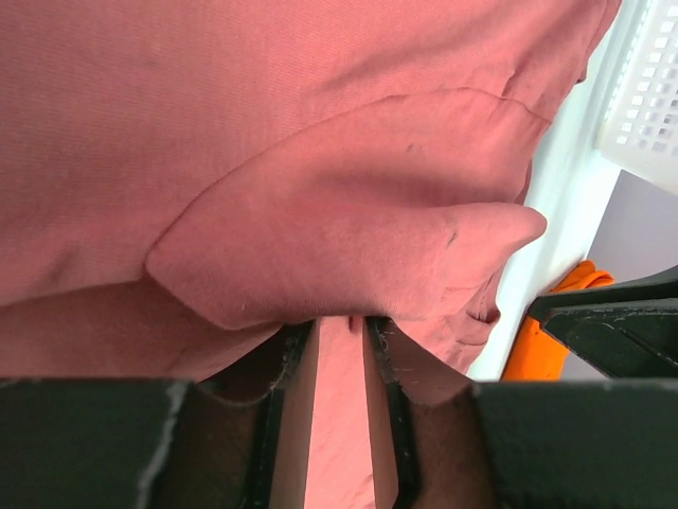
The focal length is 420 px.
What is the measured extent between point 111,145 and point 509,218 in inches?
6.50

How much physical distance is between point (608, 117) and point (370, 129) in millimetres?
317

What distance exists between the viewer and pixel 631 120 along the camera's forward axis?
0.333m

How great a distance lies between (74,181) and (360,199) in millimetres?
82

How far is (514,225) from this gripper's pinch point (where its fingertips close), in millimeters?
102

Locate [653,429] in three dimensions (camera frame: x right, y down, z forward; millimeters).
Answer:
(25, 14, 32)

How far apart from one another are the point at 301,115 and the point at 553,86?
154mm

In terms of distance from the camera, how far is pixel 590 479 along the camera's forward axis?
0.030m

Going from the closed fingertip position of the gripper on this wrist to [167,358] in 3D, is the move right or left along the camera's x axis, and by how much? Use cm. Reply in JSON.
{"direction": "left", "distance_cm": 4.2}

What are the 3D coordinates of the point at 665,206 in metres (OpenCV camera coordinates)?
(0.420, -0.056, 0.514)

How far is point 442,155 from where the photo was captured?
0.538 feet

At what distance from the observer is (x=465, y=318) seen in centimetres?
25.2

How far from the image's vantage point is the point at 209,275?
9.5 cm

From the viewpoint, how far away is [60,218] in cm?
7.5

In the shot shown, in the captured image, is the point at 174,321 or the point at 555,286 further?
the point at 555,286

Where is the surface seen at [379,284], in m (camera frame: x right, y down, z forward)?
(0.014, 0.010, 0.129)

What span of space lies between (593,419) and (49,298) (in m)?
0.093

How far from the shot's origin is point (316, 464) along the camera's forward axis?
19.0 centimetres

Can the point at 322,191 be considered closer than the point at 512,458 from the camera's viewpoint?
No

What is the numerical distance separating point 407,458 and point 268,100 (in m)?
0.080

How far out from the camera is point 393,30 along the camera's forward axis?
0.120 metres

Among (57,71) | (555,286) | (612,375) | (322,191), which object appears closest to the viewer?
(57,71)

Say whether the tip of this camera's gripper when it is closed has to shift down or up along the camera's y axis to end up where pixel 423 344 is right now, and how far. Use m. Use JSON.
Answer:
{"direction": "down", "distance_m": 0.032}

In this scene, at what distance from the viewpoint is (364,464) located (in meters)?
0.234

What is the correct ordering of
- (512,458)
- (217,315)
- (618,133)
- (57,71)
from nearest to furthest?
(512,458) < (57,71) < (217,315) < (618,133)

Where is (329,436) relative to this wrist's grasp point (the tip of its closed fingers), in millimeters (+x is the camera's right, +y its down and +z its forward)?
(0, 66, 39)

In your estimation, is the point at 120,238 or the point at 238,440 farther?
the point at 120,238
